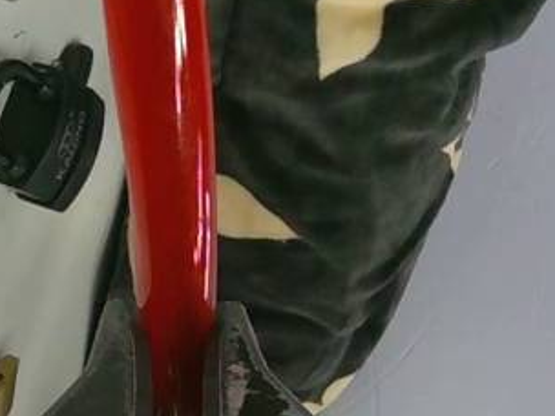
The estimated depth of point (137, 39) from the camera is 90 mm.
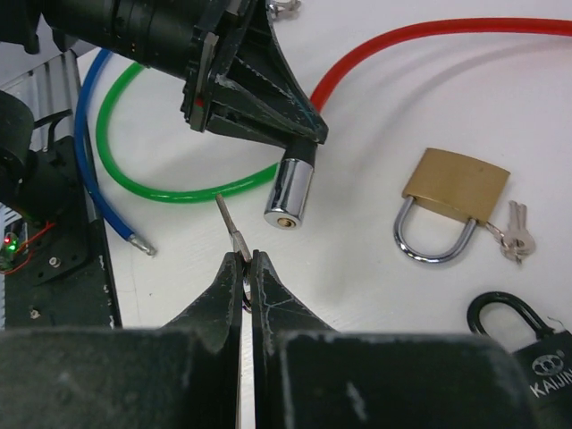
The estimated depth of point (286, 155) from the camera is 253 mm.
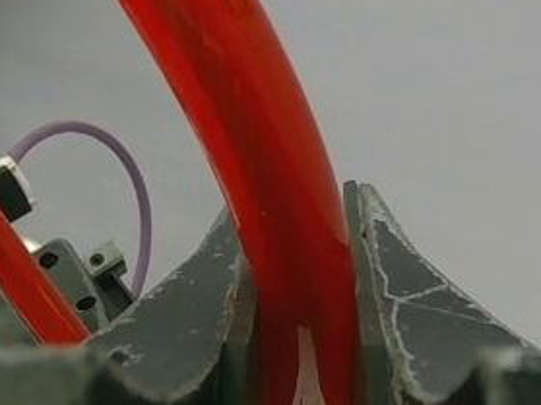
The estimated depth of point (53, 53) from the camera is 697 mm.
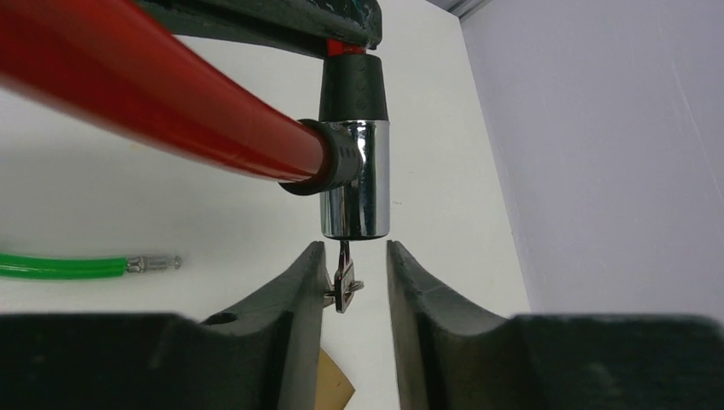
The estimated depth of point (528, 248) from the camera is 574 mm.
